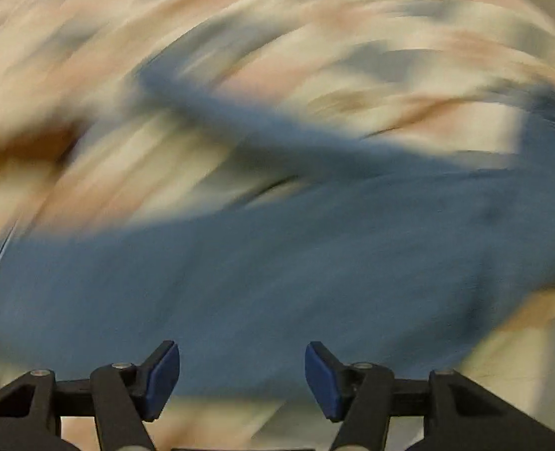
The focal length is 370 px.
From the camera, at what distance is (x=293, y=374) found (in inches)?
8.57

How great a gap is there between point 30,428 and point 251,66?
396 millimetres

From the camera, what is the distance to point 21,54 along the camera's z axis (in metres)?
0.402

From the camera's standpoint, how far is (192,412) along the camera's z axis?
20.5 centimetres

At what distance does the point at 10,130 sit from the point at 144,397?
37.1 centimetres

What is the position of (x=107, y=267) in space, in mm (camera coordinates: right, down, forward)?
(-122, 29, 247)

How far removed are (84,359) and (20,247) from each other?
0.368ft

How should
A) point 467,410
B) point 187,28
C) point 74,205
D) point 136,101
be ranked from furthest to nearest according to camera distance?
point 187,28, point 136,101, point 74,205, point 467,410

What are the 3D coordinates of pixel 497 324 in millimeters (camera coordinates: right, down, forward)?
(165, 68, 235)

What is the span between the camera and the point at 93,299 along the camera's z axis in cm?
23.4

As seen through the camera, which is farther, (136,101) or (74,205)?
(136,101)

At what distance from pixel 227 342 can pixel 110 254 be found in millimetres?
108

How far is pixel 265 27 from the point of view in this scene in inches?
17.05

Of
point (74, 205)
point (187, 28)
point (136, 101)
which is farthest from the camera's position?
point (187, 28)

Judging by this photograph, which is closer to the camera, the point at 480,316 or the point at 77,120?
the point at 480,316

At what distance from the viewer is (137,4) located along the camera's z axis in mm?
473

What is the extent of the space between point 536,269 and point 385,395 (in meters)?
0.256

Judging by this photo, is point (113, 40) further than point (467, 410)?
Yes

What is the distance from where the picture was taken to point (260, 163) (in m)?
0.304

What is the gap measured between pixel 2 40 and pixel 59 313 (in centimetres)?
50.7

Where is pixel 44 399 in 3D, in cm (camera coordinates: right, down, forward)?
(-5.6, 4.1, 6.9)

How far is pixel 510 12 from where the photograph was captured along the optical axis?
0.550 meters

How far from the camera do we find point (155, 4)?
46.8 cm
